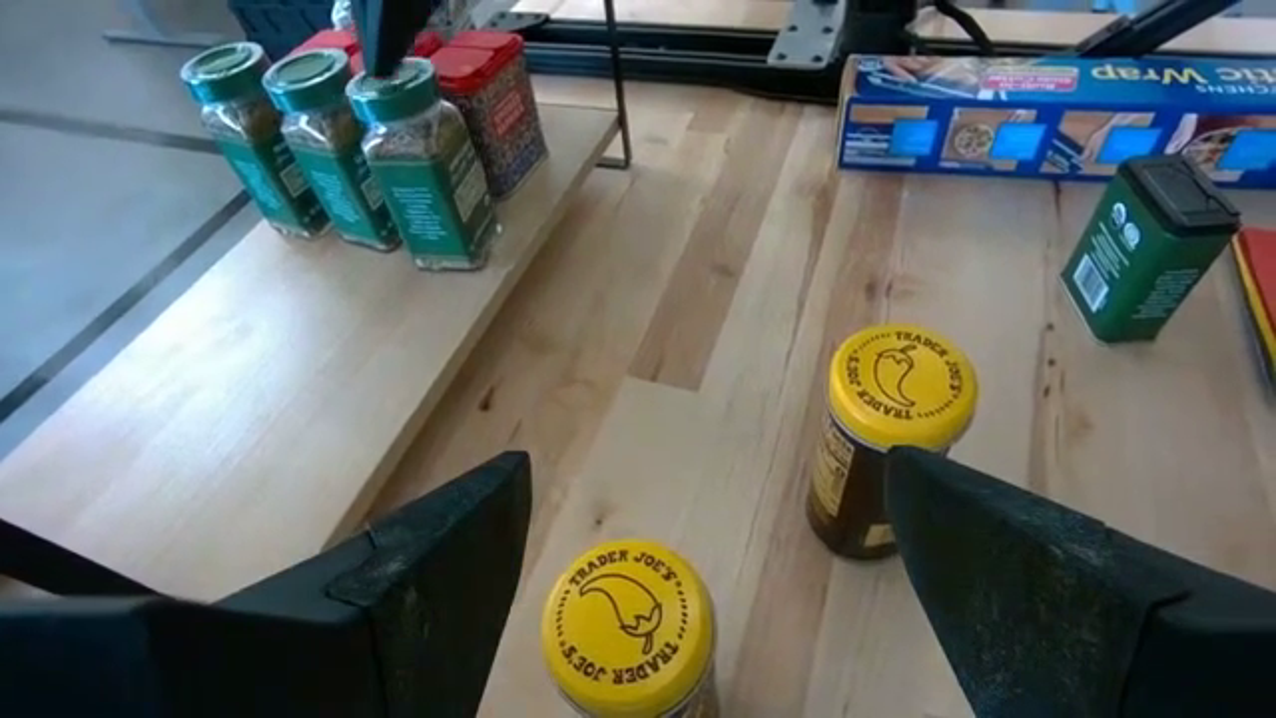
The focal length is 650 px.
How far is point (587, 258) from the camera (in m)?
0.45
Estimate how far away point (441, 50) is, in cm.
38.3
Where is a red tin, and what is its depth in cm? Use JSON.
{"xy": [489, 110], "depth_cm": 38.2}
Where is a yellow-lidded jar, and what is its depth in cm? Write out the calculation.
Position in the image: (629, 629)
Edges: (541, 628), (714, 628)
Span in the image = 714 - 541 = 173 px
Real span: about 4.8 cm
Depth = focal length * real span / span in the image = 650 * 4.8 / 173 = 18.0 cm
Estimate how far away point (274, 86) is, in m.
0.33
